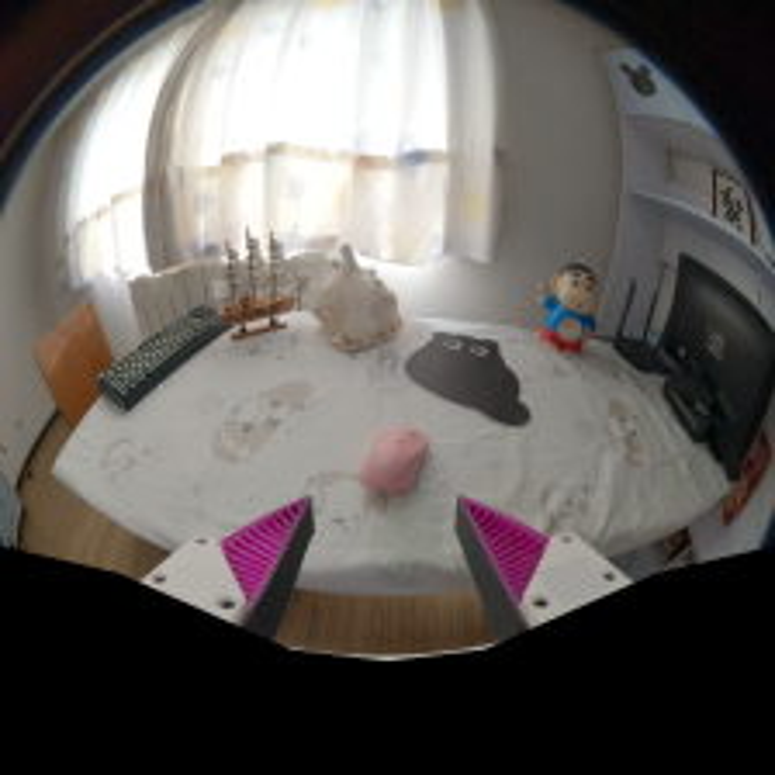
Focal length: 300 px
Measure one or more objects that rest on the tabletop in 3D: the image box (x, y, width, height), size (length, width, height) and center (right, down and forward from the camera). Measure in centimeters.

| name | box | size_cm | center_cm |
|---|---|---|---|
| pink computer mouse | [360, 426, 69, 69] | [8.8, 6.1, 3.6] | [1.2, 8.7, 36.0] |

